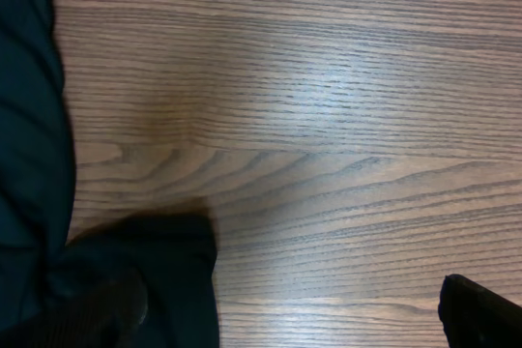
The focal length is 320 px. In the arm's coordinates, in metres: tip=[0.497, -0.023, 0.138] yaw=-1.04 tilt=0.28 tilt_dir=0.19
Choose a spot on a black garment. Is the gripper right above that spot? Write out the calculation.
Black garment: at (39, 272)
Going straight down, the gripper lands at: (273, 184)
Offset right in the image ≈ -0.160 m
Offset up in the image ≈ -0.057 m
Image right, in the arm's axes = (cos(yaw), sin(yaw)) = (cos(-1.04), sin(-1.04)) = (0.506, -0.862)
Image up, in the arm's axes = (-sin(yaw), cos(yaw)) = (0.862, 0.506)
Move = offset right × image right + offset up × image up = -0.160 × (0.506, -0.862) + (-0.057) × (0.862, 0.506) = (-0.130, 0.109) m
New position = tip + move = (0.497, -0.023) + (-0.130, 0.109) = (0.367, 0.086) m
Distance to move = √((-0.130)² + 0.109²) = 0.170 m
Lined up (within 0.02 m)? 0.170 ≥ 0.02, so no
